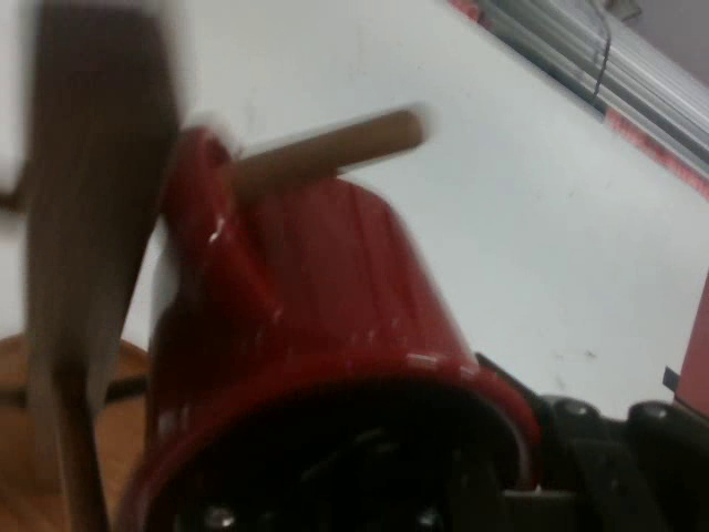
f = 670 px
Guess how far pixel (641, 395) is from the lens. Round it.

approx. 0.50 m

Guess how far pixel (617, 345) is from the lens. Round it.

approx. 0.51 m

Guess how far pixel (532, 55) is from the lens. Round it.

approx. 0.78 m

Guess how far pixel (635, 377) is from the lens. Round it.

approx. 0.51 m

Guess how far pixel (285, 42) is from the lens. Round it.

approx. 0.53 m

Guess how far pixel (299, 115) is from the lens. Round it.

approx. 0.50 m

